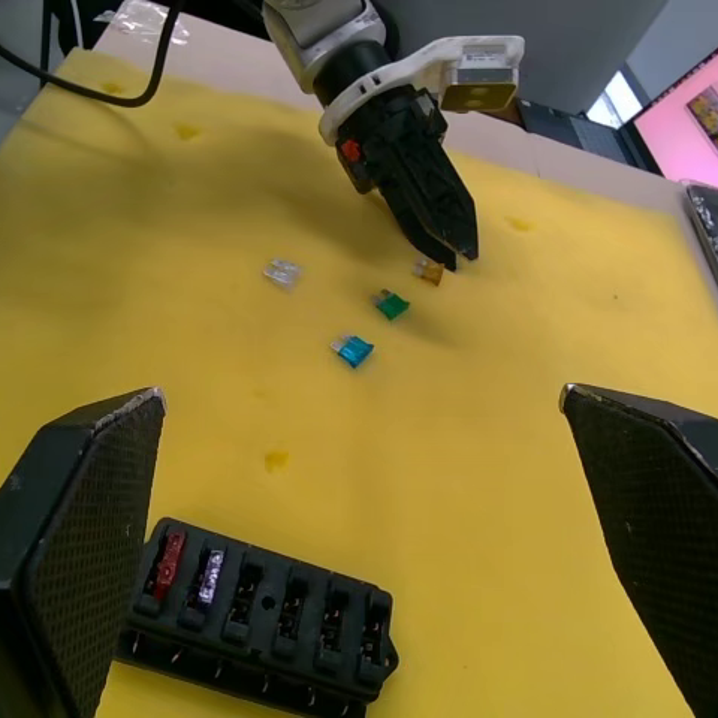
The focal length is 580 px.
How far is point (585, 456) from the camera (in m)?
0.10
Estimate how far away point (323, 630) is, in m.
0.20
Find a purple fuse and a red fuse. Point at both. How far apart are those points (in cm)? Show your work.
Purple fuse: at (214, 564), depth ≈ 19.5 cm
Red fuse: at (168, 564), depth ≈ 18.6 cm
Gap across the image ≈ 1.4 cm
Depth gap = 19.5 - 18.6 = 0.9 cm
Total distance = sqrt(gap across the image^2 + depth gap^2) = sqrt(1.4^2 + 0.9^2) = 1.7 cm
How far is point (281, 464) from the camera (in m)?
0.26
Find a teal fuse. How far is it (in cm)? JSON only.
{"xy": [353, 350], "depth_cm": 30.4}
